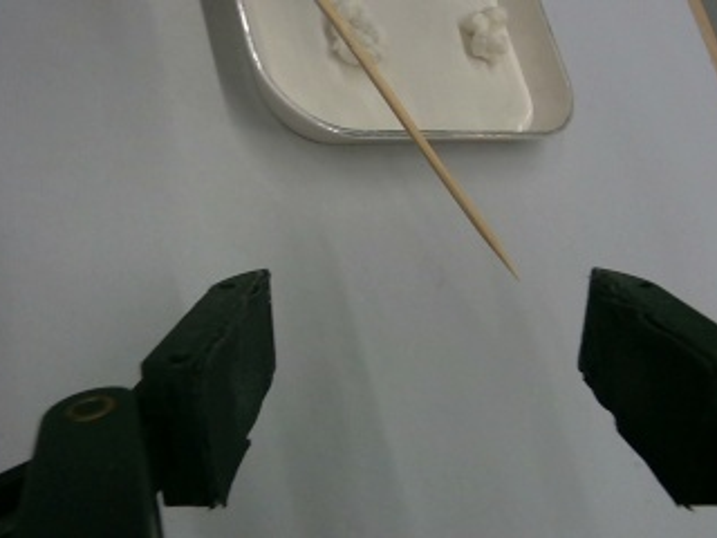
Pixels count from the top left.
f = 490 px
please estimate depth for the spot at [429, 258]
0.176 metres

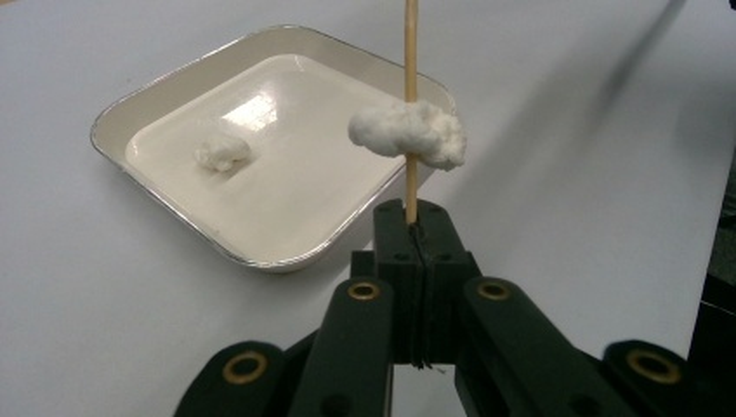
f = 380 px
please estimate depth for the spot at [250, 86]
0.241 metres

